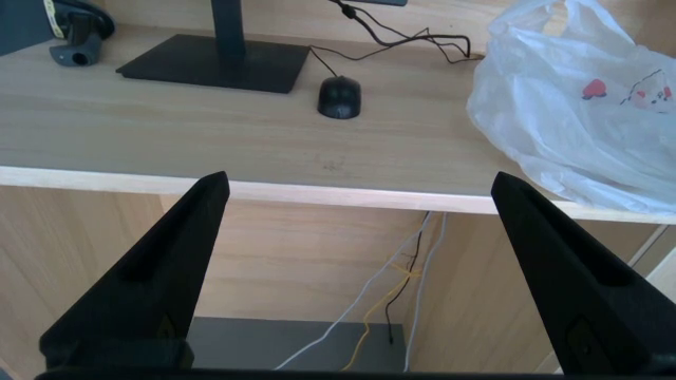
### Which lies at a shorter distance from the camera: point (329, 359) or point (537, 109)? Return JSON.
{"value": "point (537, 109)"}

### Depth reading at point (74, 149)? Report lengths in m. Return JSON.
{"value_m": 0.289}

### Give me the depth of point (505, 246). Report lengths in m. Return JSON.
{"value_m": 0.589}

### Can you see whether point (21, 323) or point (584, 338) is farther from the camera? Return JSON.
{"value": "point (21, 323)"}

